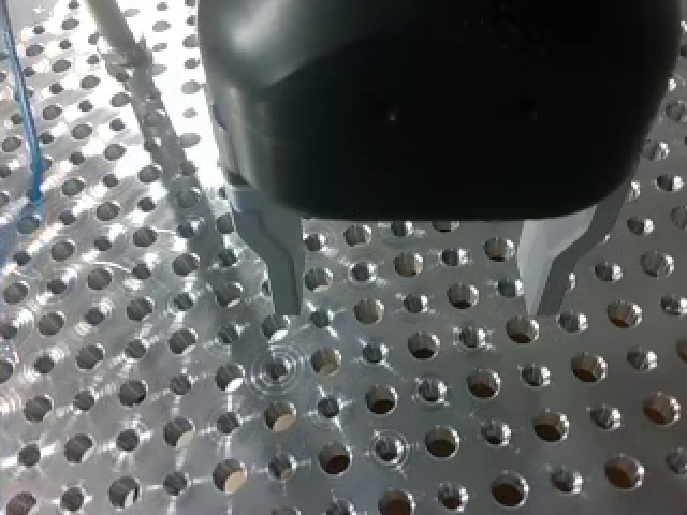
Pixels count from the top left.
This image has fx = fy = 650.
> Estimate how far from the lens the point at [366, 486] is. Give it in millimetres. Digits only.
167
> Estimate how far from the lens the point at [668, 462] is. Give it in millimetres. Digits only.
160
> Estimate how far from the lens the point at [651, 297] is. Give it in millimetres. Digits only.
184
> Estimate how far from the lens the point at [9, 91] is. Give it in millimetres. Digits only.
279
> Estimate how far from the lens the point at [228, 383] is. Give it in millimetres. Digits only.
190
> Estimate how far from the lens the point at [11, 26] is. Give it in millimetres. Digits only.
304
